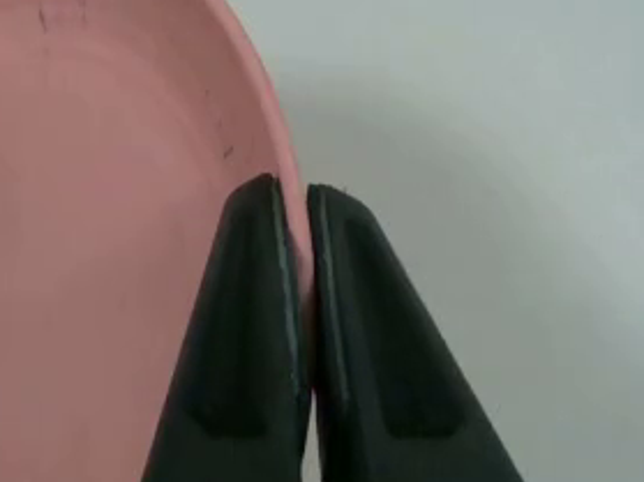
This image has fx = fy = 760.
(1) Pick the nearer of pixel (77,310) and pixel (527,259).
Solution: pixel (77,310)
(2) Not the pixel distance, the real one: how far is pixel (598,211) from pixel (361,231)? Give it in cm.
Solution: 20.1
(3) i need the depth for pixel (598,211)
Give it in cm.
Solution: 28.6
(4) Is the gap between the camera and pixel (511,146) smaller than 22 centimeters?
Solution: no
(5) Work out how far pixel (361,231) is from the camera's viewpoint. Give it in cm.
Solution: 10.9
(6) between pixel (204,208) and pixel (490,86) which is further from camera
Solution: pixel (490,86)
